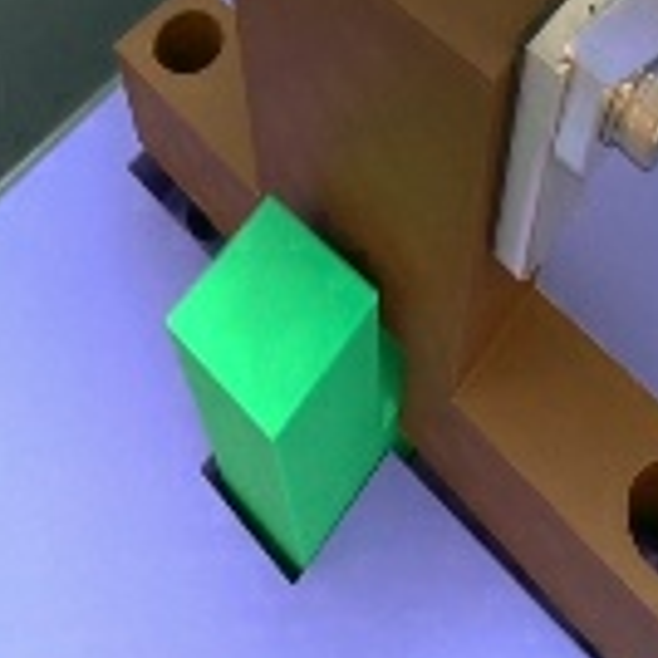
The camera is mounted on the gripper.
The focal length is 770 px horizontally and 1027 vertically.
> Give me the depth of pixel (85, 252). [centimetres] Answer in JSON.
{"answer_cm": 23}
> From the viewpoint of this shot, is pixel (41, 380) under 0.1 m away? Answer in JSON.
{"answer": false}
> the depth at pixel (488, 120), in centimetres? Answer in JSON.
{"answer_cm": 11}
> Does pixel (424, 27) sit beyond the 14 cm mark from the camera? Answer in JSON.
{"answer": false}
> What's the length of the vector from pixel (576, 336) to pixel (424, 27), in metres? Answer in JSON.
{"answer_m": 0.08}
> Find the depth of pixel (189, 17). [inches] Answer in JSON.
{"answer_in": 8}
